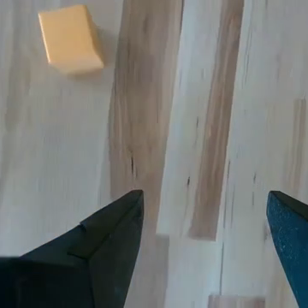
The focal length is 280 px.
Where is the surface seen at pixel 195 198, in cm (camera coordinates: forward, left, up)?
(19.6, -3.0, -3.2)

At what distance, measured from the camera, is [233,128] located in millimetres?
196

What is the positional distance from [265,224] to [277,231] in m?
0.113

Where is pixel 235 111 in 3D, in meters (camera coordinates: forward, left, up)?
(0.196, -0.059, 0.031)

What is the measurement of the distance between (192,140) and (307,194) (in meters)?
0.094

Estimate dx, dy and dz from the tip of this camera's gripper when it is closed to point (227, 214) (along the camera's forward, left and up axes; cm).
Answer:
(8.8, -3.0, -2.4)

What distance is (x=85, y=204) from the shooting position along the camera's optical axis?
19.9 cm

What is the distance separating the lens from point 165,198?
0.197 meters

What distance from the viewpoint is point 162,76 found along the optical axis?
19.9 cm

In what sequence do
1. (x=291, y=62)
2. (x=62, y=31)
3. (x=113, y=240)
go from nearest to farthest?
(x=113, y=240), (x=62, y=31), (x=291, y=62)

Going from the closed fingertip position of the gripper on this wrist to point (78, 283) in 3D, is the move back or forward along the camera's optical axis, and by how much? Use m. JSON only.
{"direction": "back", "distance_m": 0.051}

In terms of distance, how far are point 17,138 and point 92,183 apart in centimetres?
5.9

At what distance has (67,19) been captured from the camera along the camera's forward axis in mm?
173

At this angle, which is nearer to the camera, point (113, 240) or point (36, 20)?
point (113, 240)

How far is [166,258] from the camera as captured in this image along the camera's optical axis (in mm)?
197

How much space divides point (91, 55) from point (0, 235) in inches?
5.33

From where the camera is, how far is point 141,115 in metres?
0.199

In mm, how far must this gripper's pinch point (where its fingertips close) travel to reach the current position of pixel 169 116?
102

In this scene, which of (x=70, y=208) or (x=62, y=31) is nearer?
(x=62, y=31)

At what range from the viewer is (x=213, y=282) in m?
0.195

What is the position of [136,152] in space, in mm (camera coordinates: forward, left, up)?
(199, 12, 1)

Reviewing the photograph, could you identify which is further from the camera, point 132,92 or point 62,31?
point 132,92

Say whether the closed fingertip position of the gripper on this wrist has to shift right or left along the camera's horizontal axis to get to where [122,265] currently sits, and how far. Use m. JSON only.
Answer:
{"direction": "left", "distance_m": 0.032}

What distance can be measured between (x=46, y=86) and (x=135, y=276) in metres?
0.147

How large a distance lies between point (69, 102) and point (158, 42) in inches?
2.98

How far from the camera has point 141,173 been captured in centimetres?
19.8

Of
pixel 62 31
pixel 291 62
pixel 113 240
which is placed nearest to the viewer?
pixel 113 240
